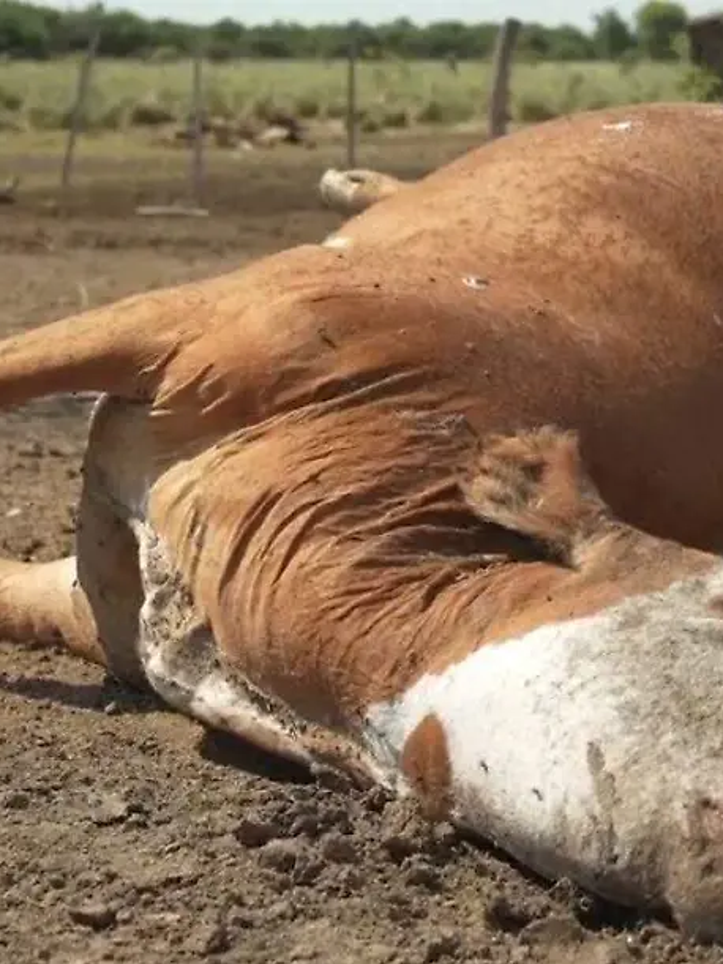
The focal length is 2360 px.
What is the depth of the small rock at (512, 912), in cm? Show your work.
Opposite edges: (486, 900), (539, 918)
True span ≈ 7.6 cm
Apparent span = √((539 − 486)² + (918 − 900)²) = 56 px
Depth = focal length × true span ÷ apparent span = 2360 × 7.6 ÷ 56 = 320.3 cm
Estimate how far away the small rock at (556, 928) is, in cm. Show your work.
Opposite edges: (522, 929), (585, 932)
True span ≈ 8.3 cm
Apparent span = √((585 − 522)² + (932 − 929)²) = 63 px
Depth = focal length × true span ÷ apparent span = 2360 × 8.3 ÷ 63 = 310.9 cm
